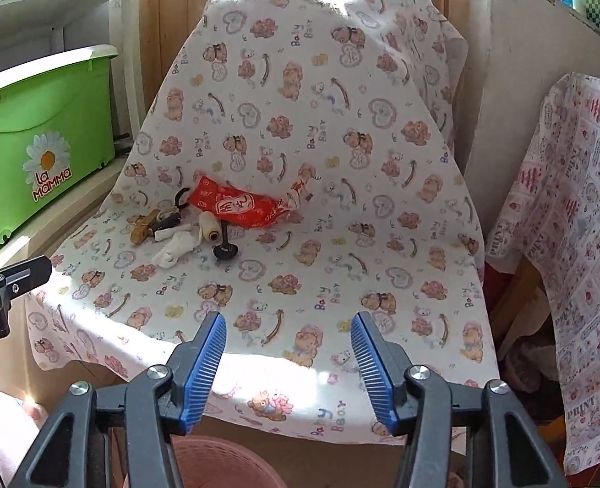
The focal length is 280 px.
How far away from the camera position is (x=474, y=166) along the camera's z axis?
1.395 ft

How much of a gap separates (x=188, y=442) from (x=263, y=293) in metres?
0.270

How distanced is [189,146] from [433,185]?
1.108ft

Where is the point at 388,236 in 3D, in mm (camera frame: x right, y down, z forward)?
(120, -11, 370)

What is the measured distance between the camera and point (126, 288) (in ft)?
0.885

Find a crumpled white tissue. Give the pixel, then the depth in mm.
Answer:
(173, 248), 304 mm

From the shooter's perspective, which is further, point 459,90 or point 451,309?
point 459,90

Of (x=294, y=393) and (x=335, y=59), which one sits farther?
(x=335, y=59)

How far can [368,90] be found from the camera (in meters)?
0.276

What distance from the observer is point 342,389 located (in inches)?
7.85

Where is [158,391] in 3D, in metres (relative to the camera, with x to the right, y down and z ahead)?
(-0.040, 0.042, 0.065)

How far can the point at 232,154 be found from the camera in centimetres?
37.4

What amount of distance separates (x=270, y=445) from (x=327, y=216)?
0.485 m

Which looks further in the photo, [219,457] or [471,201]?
[219,457]

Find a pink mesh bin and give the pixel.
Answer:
[220, 482]

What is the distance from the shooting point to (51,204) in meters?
0.377

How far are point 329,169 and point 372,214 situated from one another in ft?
0.283

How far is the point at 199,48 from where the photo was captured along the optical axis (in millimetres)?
284

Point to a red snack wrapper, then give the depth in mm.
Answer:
[239,208], 383 mm

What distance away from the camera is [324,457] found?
0.465 m
